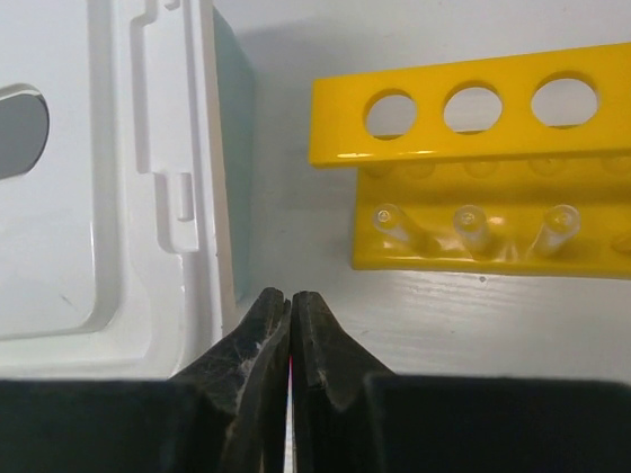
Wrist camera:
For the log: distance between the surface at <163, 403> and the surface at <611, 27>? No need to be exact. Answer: 0.30 m
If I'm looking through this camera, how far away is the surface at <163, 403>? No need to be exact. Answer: 0.04 m
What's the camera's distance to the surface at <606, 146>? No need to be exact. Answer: 0.17 m
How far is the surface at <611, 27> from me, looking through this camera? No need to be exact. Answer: 0.26 m
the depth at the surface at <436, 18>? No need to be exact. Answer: 0.29 m
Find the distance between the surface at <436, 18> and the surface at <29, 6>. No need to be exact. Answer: 0.22 m
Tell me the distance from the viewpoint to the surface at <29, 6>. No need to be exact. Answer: 0.19 m
